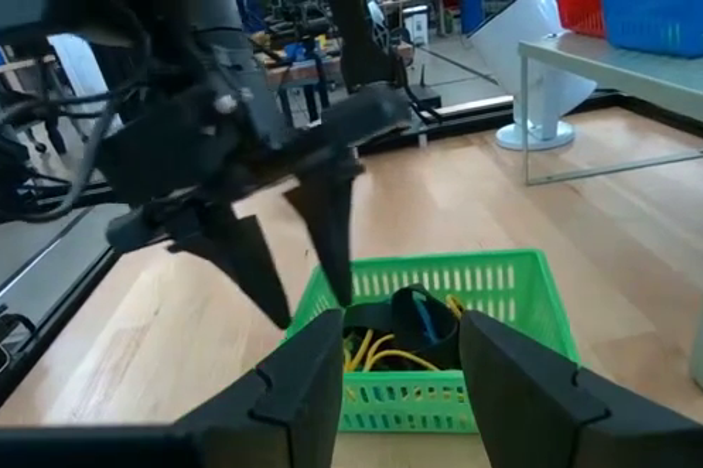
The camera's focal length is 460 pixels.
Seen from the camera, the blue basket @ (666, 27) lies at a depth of 0.279m.
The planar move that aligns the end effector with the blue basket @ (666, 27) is 0.175m to the right and 0.088m up.
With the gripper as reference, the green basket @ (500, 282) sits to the right.
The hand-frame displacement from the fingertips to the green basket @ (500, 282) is 0.079m to the right, 0.069m down and 0.182m forward.
